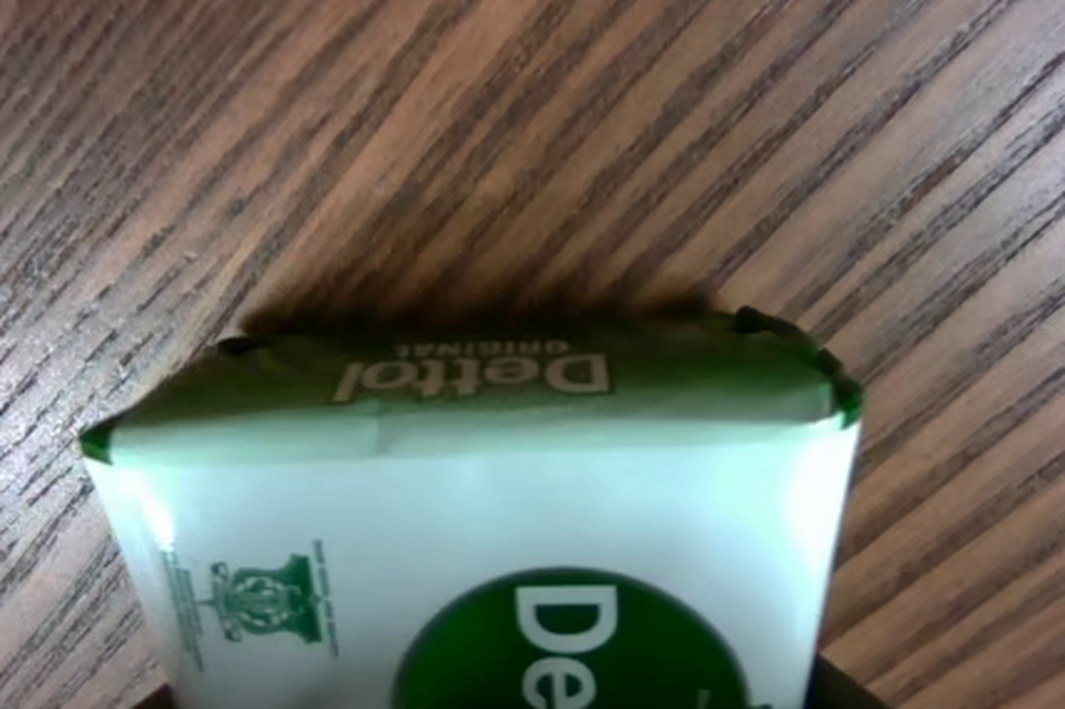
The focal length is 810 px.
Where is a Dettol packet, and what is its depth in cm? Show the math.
Pixel: (479, 536)
Edges: (130, 570), (827, 570)
Apparent span = 827 - 130 = 697 px
Actual span ≈ 5.2 cm
Distance from the camera = focal length * actual span / apparent span = 810 * 5.2 / 697 = 6.0 cm
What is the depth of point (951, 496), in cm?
8.6
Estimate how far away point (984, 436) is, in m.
0.08
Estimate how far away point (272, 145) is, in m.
0.07
